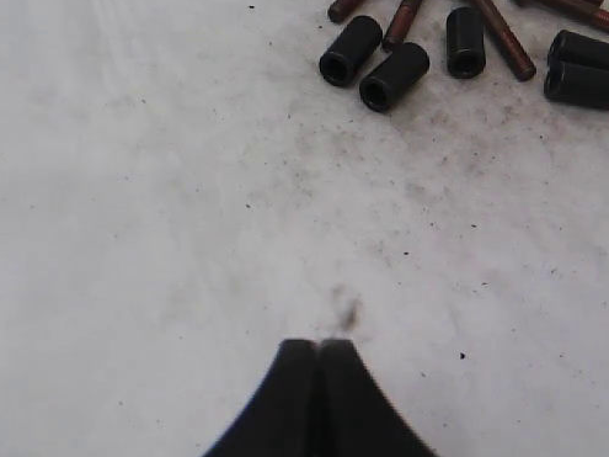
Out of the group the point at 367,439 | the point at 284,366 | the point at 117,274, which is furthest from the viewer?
the point at 117,274

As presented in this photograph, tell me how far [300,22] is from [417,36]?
6.0cm

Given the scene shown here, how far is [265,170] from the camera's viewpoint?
24.1 cm

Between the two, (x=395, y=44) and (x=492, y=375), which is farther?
(x=395, y=44)

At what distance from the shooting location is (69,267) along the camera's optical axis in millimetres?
205

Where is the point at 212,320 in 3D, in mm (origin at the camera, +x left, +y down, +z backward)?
(31, 31, -202)

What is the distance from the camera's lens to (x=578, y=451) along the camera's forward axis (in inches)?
7.79

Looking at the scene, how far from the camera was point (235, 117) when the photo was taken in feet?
0.836

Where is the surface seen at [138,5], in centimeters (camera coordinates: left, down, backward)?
(7.8, -10.5, -28.5)

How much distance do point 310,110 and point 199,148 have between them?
5.4cm

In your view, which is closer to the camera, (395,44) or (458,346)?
(458,346)

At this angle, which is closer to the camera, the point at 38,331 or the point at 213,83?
the point at 38,331

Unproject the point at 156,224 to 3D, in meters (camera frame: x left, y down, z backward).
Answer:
(0.053, -0.001, -0.219)

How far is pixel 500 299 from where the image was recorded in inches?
8.88

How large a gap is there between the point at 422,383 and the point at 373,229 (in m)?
0.061

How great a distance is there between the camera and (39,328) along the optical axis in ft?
0.629

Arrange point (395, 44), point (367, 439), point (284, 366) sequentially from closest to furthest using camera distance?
point (367, 439)
point (284, 366)
point (395, 44)

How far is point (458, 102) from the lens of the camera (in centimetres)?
28.4

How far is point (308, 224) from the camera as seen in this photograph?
0.230m

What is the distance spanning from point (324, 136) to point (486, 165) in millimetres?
72

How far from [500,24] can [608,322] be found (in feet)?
0.531

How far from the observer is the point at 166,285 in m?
0.207

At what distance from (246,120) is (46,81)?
82 millimetres
